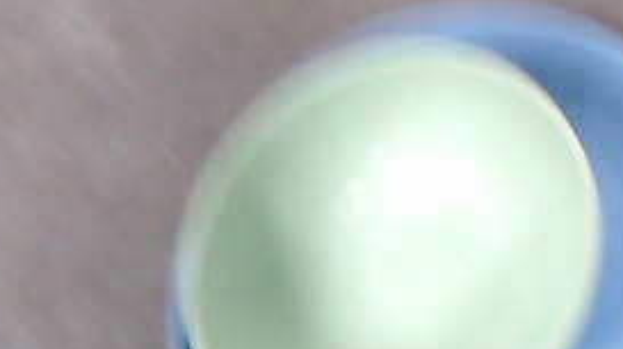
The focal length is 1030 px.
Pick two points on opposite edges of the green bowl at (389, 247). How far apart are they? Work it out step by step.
Actual span ≈ 13.4 cm
Opposite edges: (193, 348), (582, 153)
Span in pixels = sqrt((582 - 193)^2 + (348 - 153)^2) = 435 px
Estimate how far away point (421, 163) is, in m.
0.354
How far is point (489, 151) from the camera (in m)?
0.337
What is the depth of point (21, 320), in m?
0.424
